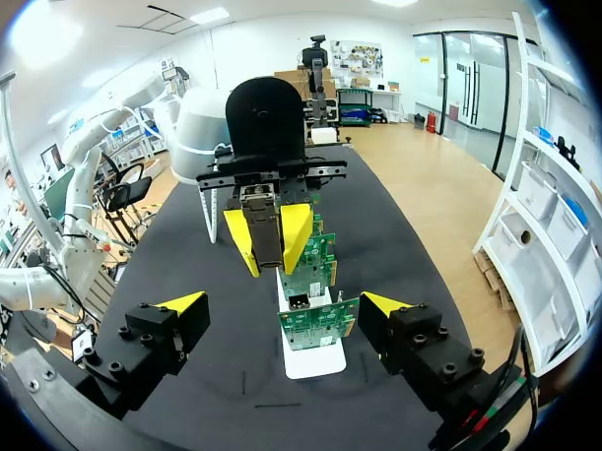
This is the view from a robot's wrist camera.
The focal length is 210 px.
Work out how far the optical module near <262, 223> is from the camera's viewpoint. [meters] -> Around 0.091 meters.
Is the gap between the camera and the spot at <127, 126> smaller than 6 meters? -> Yes.
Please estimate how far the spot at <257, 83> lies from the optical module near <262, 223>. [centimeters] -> Around 12.3 centimeters.
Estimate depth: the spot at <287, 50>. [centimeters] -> Around 277.2 centimeters.
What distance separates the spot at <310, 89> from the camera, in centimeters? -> Around 210.8 centimeters.
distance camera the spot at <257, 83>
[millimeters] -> Around 136 millimeters.
